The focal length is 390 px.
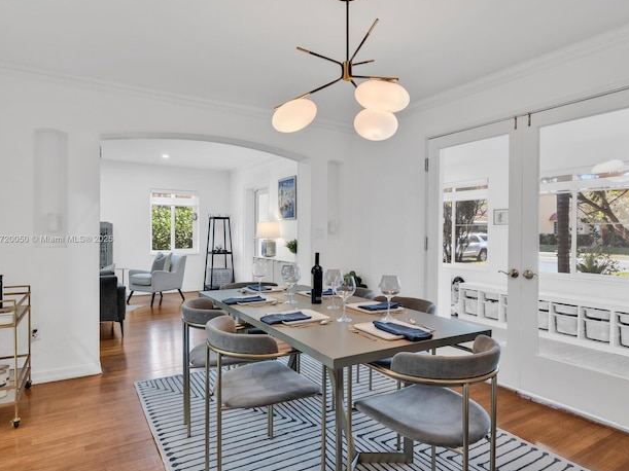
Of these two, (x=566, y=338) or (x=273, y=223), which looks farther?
(x=273, y=223)

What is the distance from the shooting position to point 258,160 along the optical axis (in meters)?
7.29

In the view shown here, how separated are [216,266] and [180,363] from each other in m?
4.93

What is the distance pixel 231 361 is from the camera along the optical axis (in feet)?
7.20

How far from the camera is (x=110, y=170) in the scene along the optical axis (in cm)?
750

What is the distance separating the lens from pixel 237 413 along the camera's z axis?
270 cm

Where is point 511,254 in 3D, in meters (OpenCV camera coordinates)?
(1.58, 0.15, 3.17)

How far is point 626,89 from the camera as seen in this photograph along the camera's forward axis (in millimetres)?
2542

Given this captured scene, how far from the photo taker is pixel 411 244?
13.4 ft

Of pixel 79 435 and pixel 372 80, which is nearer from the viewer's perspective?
pixel 372 80

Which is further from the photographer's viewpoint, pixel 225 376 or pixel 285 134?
pixel 285 134

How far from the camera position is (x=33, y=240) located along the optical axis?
3191 millimetres

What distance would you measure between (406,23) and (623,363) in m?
2.59

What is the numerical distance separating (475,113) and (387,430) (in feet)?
8.75

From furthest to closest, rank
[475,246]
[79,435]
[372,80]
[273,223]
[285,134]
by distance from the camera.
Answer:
[273,223]
[285,134]
[475,246]
[79,435]
[372,80]

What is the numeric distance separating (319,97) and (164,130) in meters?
1.51

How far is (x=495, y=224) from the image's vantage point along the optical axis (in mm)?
3373

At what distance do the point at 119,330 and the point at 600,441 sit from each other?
16.5 feet

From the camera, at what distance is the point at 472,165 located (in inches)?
140

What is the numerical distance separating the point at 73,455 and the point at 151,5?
8.49 ft

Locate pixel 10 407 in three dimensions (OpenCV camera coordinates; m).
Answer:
(-2.18, 1.24, 2.78)

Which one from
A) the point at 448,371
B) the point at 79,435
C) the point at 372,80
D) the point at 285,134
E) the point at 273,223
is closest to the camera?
the point at 448,371

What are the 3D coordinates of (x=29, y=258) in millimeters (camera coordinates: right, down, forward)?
(-2328, 189, 3178)
